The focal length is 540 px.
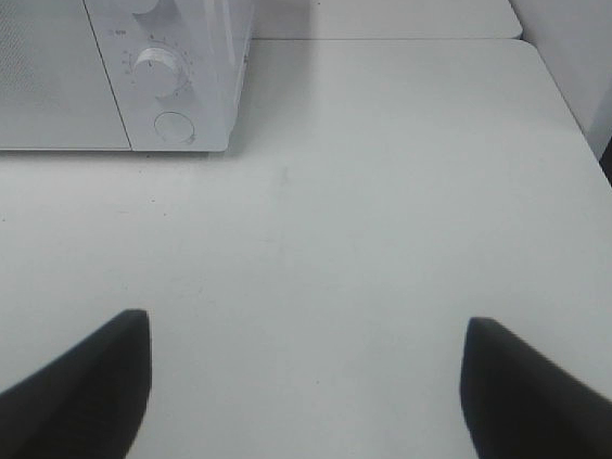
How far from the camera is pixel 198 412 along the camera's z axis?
366 millimetres

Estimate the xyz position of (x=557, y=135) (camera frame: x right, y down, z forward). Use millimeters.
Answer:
(253, -95, 546)

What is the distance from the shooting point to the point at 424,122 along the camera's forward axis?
56.4 cm

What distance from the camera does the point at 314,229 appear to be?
1.537 ft

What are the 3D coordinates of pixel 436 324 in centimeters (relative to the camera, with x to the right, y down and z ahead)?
(9.7, 7.0, 40.4)

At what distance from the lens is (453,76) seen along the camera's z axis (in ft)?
2.03

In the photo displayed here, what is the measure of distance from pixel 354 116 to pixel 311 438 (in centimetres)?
33.9

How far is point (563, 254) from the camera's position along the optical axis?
445 mm

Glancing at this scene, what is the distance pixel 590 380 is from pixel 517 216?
0.15 metres

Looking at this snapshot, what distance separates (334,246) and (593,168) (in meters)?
0.26

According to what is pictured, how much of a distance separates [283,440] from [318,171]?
251 mm

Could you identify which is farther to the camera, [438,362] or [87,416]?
[438,362]

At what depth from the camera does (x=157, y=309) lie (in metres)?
0.42

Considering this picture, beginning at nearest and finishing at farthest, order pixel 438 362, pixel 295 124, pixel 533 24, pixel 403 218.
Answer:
1. pixel 438 362
2. pixel 403 218
3. pixel 295 124
4. pixel 533 24

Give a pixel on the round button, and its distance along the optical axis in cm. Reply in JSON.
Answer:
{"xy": [174, 128], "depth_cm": 49.4}

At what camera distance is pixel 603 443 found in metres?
0.07

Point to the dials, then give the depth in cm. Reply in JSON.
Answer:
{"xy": [157, 74], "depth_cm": 43.4}

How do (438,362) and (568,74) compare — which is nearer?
(438,362)

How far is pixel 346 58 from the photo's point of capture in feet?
2.12
